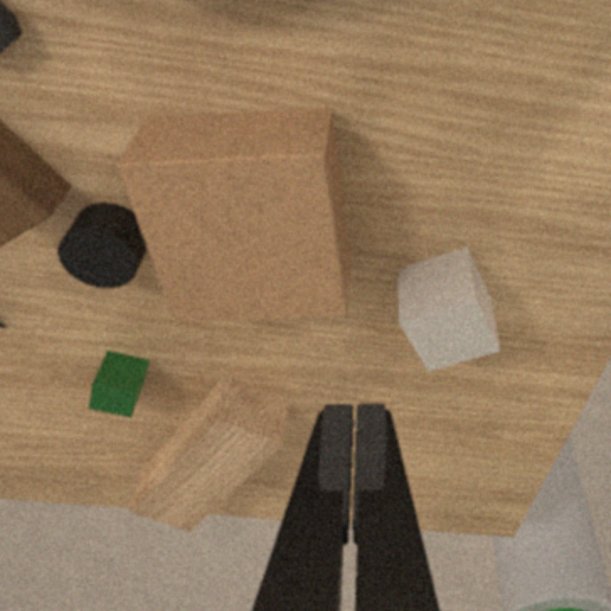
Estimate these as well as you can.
The forward offset of the cap from the gripper's fingertips along the approach axis is 13.1 centimeters.
Compared with the fingertips, the block at <211, 455> sits off to the side by 9.1 centimeters left.
Distance from the claw tips to the block at <446, 310> is estimated at 14.0 centimeters.
In the gripper's forward direction, the gap from the tips to the block at <118, 384> measures 13.8 centimeters.
The axial distance from the jaws to the block at <211, 455> is 13.2 centimeters.
